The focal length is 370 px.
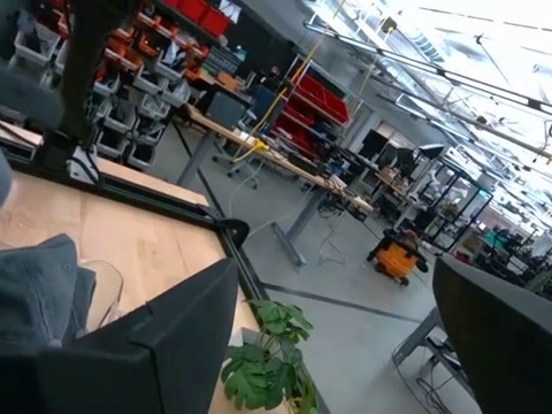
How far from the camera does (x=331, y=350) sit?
2451mm

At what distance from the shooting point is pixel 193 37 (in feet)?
7.40

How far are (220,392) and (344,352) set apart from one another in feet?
7.28

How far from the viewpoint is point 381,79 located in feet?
17.86

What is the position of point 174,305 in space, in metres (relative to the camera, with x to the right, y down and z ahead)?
(-0.020, 0.020, 0.075)

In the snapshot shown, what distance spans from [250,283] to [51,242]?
1.417 ft

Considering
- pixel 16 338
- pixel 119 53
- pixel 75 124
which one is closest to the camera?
pixel 16 338

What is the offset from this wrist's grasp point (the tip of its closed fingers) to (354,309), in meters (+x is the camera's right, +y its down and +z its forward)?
(0.659, 0.860, 3.020)

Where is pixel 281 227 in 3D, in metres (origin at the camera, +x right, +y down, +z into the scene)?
(0.055, 0.198, 3.646)

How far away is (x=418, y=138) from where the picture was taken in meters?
5.38

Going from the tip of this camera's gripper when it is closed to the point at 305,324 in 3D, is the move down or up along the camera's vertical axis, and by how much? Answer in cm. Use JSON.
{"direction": "down", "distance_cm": 14.5}

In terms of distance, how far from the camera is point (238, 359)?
44.2 cm

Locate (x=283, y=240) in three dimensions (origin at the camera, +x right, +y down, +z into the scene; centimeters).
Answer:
(7.3, 31.3, 342.8)

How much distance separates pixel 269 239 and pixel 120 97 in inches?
67.39

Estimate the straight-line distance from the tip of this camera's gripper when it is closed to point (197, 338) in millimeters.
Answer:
46

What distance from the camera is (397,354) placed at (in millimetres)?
2807

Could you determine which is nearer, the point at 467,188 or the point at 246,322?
the point at 246,322

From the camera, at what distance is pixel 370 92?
216.56 inches

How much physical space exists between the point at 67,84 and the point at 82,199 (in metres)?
0.21

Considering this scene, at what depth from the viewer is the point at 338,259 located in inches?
156.91

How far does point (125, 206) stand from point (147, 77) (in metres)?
1.72

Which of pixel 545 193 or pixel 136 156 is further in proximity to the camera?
pixel 545 193

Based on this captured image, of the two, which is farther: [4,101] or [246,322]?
[246,322]

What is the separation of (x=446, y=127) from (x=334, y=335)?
3.91 m

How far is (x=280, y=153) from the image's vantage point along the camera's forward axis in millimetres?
2981

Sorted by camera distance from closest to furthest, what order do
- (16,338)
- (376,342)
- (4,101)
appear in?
(4,101) → (16,338) → (376,342)

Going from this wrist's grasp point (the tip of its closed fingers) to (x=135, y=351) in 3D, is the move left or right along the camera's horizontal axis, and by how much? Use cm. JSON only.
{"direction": "left", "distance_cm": 3.9}
